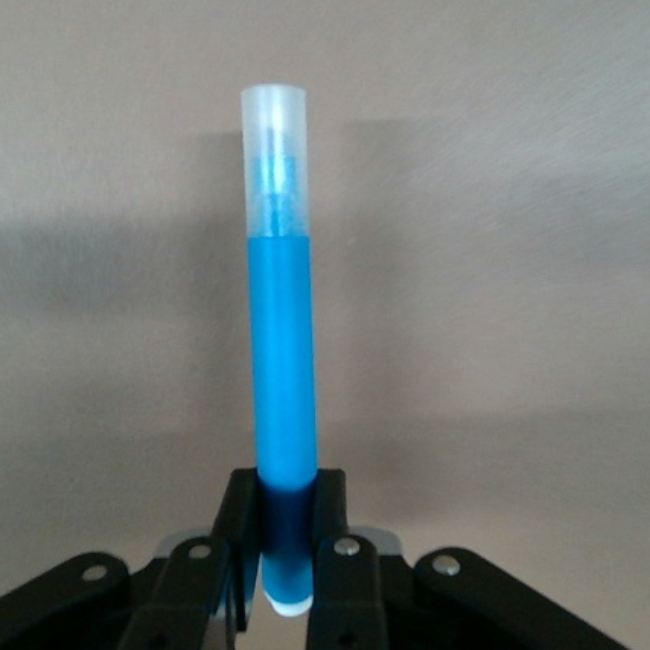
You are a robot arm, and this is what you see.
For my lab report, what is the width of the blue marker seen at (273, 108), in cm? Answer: 1.4 cm
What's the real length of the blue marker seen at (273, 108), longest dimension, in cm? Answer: 12.9 cm
